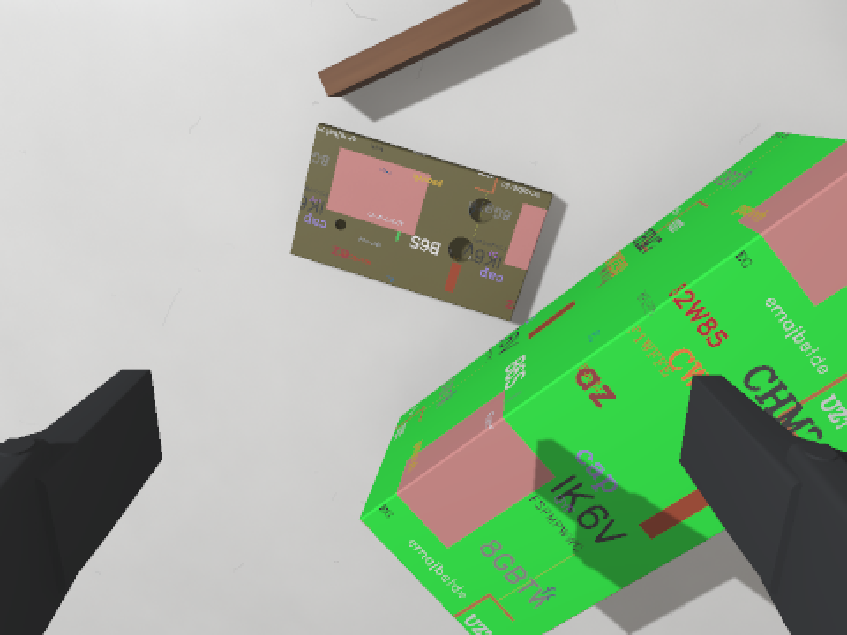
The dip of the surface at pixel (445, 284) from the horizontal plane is 0°.
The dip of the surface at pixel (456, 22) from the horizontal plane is 1°.
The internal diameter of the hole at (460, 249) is 1.2 centimeters.
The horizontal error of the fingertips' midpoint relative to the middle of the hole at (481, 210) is 1.4 centimeters.
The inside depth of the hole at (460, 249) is 0.8 centimeters.
